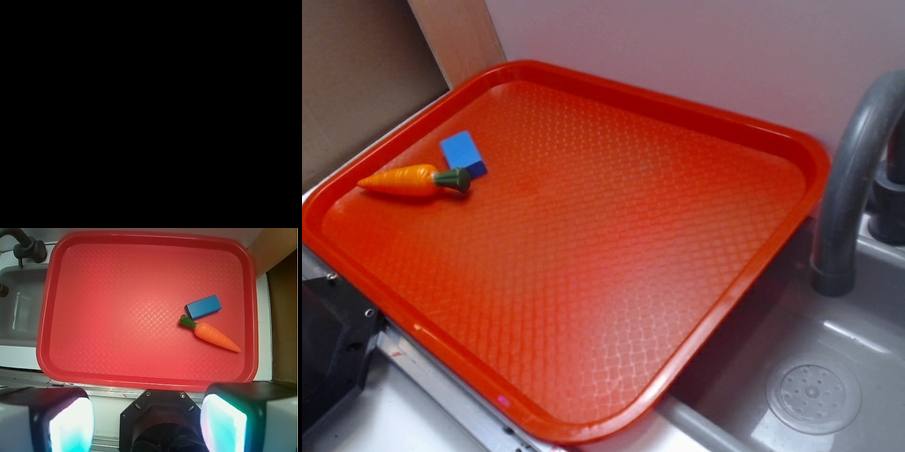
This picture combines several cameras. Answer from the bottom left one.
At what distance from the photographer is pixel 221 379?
0.288 metres
